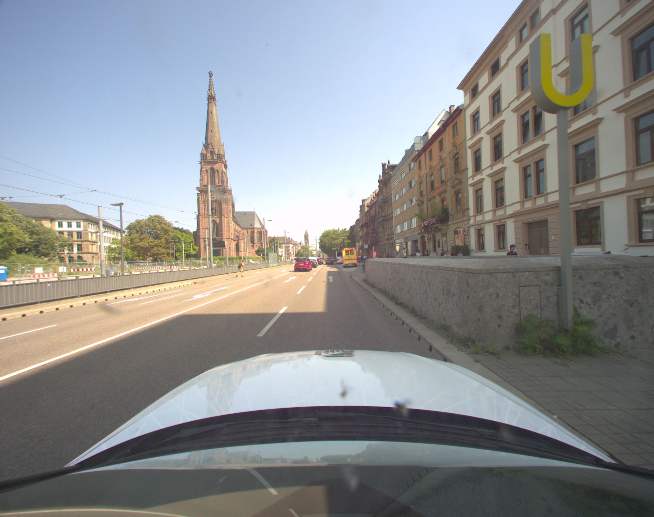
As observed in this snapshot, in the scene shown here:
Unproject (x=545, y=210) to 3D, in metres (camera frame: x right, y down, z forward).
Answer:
(12.95, -2.80, 14.80)

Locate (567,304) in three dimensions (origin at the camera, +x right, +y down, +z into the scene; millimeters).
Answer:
(3498, 694, 3629)

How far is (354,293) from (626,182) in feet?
42.8

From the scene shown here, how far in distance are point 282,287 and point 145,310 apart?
615cm

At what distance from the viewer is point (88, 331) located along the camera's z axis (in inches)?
222

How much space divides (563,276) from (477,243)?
2095 cm

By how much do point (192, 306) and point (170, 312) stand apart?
69cm

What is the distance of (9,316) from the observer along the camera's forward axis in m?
7.99

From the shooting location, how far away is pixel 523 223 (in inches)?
652

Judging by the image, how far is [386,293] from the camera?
905 cm

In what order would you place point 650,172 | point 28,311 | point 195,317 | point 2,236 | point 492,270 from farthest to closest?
point 2,236, point 650,172, point 28,311, point 195,317, point 492,270

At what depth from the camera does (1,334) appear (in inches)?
231

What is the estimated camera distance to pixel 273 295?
10468 millimetres

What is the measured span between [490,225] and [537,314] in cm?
1959

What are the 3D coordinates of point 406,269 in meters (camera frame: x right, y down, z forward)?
(2.09, 0.35, 6.85)

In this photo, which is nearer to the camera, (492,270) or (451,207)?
(492,270)

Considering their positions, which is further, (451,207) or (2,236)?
(2,236)

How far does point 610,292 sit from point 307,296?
26.6 ft

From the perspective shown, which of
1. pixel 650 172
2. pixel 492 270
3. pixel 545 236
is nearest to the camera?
pixel 492 270

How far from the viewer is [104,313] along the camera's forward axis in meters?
8.00

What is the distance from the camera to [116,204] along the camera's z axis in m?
13.3

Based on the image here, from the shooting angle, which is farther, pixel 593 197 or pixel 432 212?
pixel 432 212

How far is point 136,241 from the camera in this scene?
79715 millimetres
